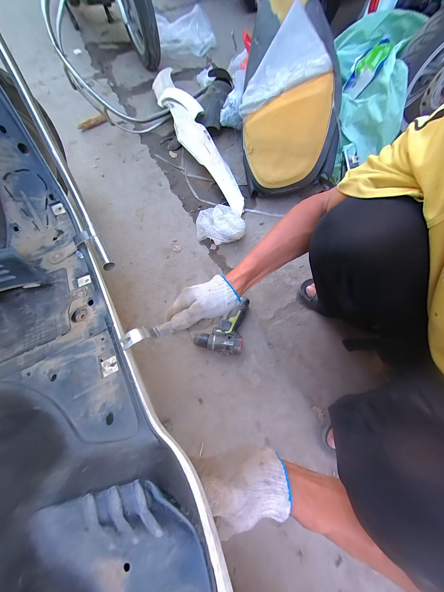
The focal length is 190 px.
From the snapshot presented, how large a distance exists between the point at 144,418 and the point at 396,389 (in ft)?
0.990

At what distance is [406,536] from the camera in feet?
0.475

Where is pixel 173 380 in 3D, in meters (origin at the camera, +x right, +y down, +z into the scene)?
(-0.140, 0.243, 0.542)

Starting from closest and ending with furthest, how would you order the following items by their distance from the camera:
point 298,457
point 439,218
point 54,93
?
1. point 439,218
2. point 298,457
3. point 54,93

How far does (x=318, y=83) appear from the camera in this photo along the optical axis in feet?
1.944

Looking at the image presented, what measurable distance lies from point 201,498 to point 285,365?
0.443m

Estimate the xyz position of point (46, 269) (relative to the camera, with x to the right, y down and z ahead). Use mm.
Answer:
(-305, -45, 330)

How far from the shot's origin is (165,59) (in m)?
0.963

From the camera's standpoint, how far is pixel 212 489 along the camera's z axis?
20.4 cm

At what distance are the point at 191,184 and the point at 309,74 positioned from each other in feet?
1.682

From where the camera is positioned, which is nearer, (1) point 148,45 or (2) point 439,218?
(2) point 439,218

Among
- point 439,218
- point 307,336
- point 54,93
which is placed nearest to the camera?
point 439,218

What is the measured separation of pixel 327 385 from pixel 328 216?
45.9 centimetres

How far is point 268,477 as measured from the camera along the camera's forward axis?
0.232 metres

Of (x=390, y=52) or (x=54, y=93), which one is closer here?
(x=390, y=52)

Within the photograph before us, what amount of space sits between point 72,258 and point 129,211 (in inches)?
18.81

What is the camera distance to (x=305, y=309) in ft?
2.008

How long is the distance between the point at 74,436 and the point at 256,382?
16.91 inches

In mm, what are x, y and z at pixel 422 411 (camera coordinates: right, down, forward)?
(198, 114, 188)

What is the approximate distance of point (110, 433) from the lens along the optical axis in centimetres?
20.3

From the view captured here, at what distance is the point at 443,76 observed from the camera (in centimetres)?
64.3

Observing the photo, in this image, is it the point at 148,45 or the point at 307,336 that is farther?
the point at 148,45

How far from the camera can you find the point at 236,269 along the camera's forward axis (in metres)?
0.339
